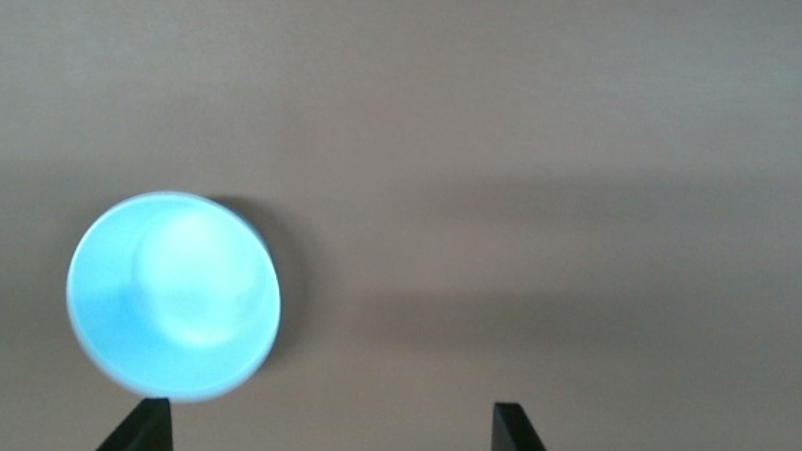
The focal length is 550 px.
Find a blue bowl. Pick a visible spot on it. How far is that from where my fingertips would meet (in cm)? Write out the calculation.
Where the fingertips would meet: at (336, 412), depth: about 16.4 cm
Blue bowl: at (174, 296), depth: about 34.4 cm
Ahead = object depth - fingertip depth = 34.4 - 16.4 = 18.0 cm
Right of the fingertips: about -11.5 cm
Down from the fingertips: about -0.7 cm
Total distance = sqrt(ahead^2 + right^2 + down^2) = sqrt(18.0^2 + (-11.5)^2 + (-0.7)^2) = 21.4 cm
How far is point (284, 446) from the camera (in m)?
0.36
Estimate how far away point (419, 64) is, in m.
0.32
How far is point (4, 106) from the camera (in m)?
0.33
